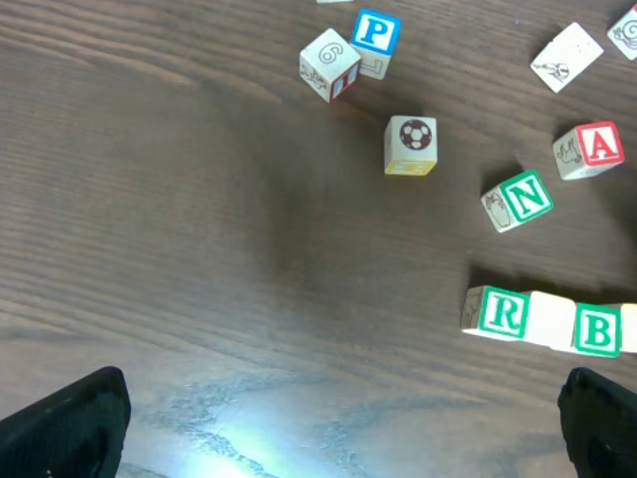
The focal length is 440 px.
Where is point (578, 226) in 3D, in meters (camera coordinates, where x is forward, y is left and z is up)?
(0.306, -0.187, 0.009)

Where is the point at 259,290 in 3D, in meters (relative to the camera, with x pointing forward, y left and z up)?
(0.290, 0.038, -0.034)

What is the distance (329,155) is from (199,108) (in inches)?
3.84

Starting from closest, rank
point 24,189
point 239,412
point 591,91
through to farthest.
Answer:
point 239,412 < point 24,189 < point 591,91

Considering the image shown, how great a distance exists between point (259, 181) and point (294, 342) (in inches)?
4.34

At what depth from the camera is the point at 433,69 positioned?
0.324 meters

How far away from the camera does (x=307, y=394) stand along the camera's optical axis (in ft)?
0.914

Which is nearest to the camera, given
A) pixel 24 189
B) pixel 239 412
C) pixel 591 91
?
pixel 239 412

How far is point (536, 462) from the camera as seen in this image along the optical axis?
0.903 ft

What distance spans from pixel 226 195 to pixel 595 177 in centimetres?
26.8

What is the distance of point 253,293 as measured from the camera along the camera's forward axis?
0.289 meters

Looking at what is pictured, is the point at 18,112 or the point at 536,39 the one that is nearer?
the point at 18,112

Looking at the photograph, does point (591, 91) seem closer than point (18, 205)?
No

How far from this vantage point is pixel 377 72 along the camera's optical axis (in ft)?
1.026

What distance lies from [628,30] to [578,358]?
250 mm

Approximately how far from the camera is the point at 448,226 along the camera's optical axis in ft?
0.991

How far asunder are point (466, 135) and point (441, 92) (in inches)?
1.48

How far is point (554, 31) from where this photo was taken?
0.334m

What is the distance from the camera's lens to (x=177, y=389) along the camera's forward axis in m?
0.277

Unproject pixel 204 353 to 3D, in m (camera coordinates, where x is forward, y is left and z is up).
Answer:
(0.281, 0.072, -0.072)

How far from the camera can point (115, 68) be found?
31.6 centimetres
